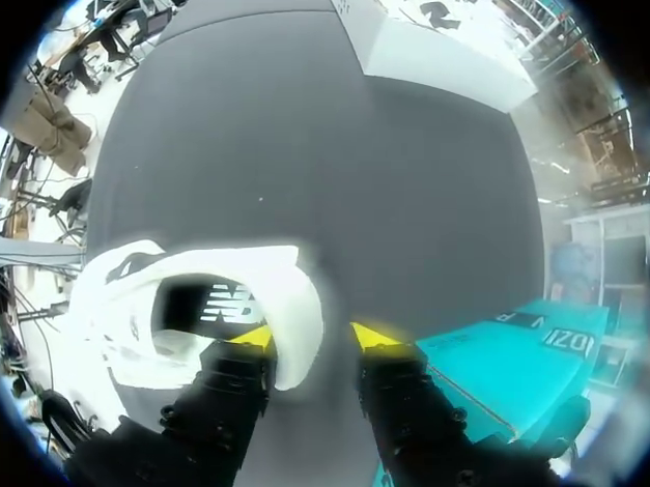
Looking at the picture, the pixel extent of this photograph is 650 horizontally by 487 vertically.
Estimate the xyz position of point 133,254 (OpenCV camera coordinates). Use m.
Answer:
(-0.201, 0.011, 0.165)

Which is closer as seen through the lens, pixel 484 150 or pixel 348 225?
pixel 348 225

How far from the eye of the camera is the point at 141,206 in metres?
0.179

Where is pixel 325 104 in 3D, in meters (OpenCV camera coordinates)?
(0.001, -0.152, 0.204)

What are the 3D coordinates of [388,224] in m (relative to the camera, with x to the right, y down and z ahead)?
(0.060, -0.018, 0.201)

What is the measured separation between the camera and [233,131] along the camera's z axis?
193mm

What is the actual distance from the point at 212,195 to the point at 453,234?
25.1 cm

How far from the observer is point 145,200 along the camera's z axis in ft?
0.589

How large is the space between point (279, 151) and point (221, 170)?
0.060 meters

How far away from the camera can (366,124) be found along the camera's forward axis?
206 millimetres

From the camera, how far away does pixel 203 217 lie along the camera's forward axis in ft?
0.609

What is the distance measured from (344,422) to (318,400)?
4.8 cm

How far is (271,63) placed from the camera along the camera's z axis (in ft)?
0.665

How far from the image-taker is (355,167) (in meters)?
0.202

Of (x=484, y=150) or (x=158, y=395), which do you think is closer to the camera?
(x=158, y=395)

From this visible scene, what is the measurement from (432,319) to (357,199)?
147 mm

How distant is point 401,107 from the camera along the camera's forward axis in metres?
0.213

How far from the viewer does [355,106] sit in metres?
0.207

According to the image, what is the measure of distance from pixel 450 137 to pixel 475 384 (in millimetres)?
262

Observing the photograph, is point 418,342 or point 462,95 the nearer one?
point 418,342

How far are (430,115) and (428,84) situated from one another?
0.061 meters
